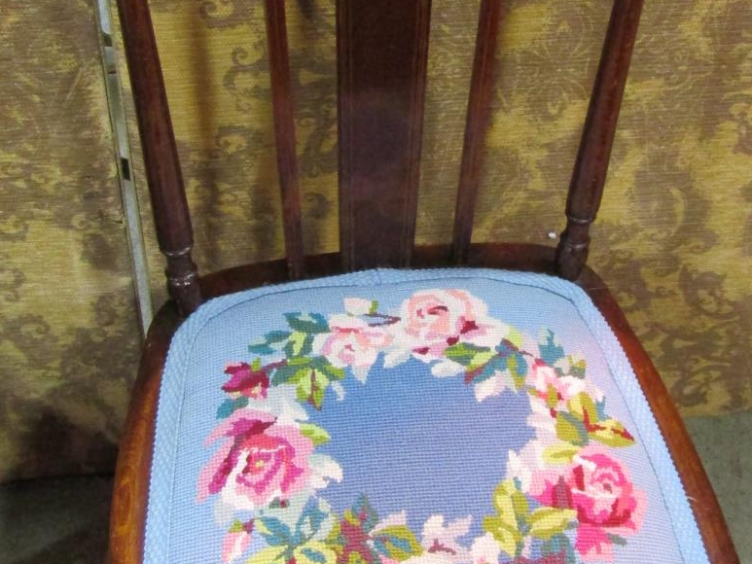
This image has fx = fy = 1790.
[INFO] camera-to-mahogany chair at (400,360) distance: 1.18 meters
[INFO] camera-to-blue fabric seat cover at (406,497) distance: 1.10 meters
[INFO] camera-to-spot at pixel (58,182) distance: 1.33 meters
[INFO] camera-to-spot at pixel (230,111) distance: 1.30 meters
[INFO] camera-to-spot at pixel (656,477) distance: 1.14 meters
